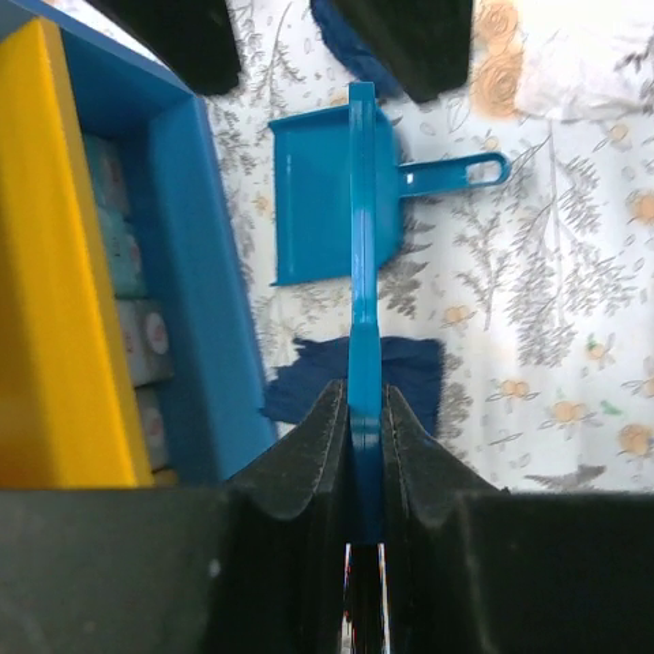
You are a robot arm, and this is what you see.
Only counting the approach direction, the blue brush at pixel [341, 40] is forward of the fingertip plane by 13 in.
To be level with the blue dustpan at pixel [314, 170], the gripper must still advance 11 in.
